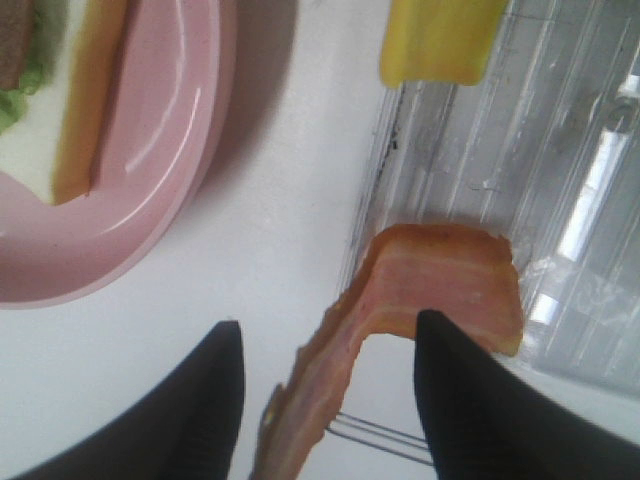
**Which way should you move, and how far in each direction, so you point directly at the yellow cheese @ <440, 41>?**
Just 29 mm to the right and 70 mm up.

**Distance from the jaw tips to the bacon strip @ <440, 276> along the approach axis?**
That'd be 51 mm.

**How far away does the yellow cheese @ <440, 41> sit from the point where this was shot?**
Somewhere near 121 mm.

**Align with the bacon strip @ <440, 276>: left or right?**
For the bacon strip @ <440, 276>, it's right.

